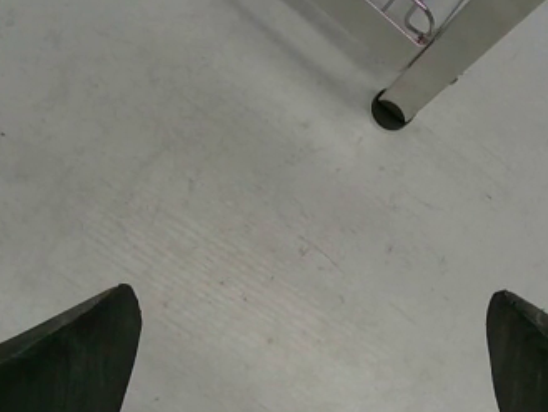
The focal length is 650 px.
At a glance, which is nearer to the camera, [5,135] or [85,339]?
[85,339]

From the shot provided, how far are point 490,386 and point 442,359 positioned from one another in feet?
0.10

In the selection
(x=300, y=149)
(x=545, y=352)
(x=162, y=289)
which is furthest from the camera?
(x=300, y=149)

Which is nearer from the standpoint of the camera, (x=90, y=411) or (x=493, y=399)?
(x=90, y=411)

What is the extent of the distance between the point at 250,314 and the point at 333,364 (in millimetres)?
50

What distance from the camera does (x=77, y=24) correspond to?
1.115ft

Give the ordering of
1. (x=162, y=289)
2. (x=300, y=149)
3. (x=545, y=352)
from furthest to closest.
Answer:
(x=300, y=149) → (x=162, y=289) → (x=545, y=352)

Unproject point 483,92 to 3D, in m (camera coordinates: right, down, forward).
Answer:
(0.125, -0.067, 0.380)

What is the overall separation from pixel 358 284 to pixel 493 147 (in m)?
0.12

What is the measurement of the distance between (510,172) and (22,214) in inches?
10.31

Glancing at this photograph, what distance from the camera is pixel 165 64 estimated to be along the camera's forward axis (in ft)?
1.13

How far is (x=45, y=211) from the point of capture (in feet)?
1.04

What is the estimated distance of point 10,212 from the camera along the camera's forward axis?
1.031 ft

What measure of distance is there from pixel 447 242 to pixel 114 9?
0.21 m

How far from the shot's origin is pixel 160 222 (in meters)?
0.33

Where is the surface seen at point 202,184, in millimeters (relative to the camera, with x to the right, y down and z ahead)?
(-35, -11, 335)

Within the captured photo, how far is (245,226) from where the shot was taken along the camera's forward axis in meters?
0.33

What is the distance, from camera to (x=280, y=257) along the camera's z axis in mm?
334

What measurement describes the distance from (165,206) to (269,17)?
0.12m

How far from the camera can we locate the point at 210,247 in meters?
0.33

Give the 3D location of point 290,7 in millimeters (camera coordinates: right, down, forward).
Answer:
(10, -109, 365)

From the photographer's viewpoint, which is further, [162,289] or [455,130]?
[455,130]

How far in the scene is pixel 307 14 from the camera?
36.6cm
